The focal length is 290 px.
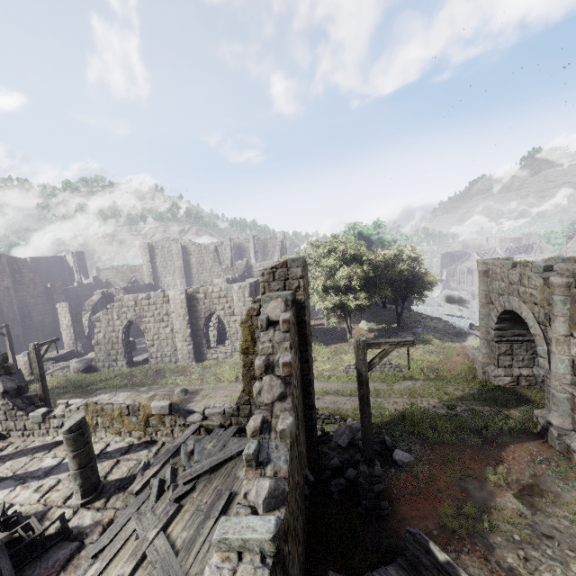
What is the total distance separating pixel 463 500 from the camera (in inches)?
309

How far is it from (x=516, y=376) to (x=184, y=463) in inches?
593

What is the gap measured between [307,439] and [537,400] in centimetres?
1070

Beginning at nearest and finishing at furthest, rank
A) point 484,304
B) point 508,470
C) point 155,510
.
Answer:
point 155,510 → point 508,470 → point 484,304

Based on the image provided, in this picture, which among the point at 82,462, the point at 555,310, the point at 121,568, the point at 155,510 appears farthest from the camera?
the point at 555,310

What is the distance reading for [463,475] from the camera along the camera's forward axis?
8.70m

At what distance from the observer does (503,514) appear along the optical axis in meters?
7.30

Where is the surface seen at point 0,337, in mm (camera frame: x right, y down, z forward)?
(-34821, 5940, 34875)

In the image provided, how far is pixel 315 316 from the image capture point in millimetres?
41469

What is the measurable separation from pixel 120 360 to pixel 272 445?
22.5 metres

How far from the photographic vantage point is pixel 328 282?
20594 millimetres

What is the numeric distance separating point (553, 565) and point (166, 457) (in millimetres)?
9243

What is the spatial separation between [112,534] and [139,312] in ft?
60.6

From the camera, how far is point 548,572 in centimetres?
587

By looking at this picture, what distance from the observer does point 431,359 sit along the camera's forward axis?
18.0 m

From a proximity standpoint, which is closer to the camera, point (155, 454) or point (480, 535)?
point (480, 535)

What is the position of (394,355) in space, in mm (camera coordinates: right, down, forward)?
(7319, 4663, 19766)

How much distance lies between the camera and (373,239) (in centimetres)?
3928

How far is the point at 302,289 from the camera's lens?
839 centimetres

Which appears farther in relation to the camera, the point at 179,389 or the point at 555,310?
the point at 179,389

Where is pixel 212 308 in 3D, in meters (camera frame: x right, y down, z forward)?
(-5.74, 1.55, 21.98)

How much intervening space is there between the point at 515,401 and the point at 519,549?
23.3ft

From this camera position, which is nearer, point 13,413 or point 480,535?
point 480,535
